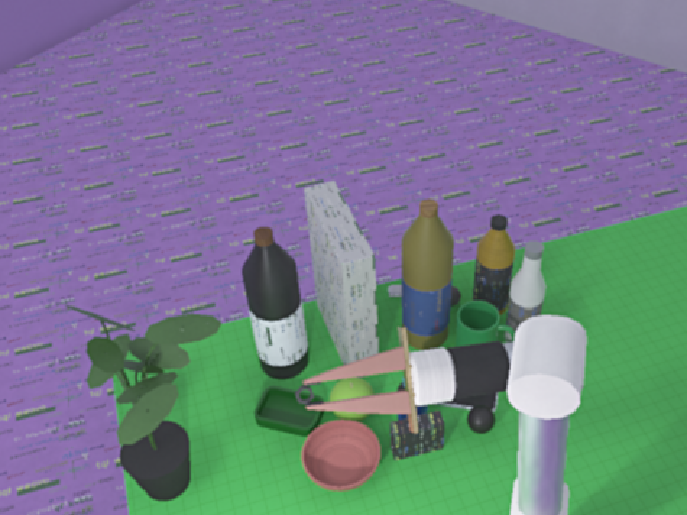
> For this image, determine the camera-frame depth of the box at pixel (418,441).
1.27 meters, roughly.
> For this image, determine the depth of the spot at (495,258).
1.39 meters, roughly.
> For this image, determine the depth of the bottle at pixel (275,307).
1.29 meters, roughly.
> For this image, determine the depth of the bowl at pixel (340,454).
1.30 meters, roughly.
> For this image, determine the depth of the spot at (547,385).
0.76 meters, roughly.
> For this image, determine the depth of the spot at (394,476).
1.27 meters, roughly.
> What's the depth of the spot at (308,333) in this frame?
Close to 1.50 meters.
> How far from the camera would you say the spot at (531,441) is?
Roughly 0.85 meters from the viewpoint.
